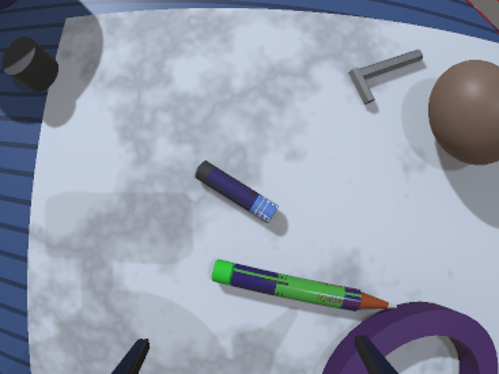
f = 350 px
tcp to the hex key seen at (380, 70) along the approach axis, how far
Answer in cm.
The hex key seen at (380, 70): 8.3cm.

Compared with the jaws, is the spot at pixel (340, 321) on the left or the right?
Easy: right.

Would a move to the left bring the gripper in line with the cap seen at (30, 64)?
yes

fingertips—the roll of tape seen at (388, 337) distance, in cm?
7.5cm away.

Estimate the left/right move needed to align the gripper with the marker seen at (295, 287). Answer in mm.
Probably 22mm right.

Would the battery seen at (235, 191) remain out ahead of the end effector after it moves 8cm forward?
no

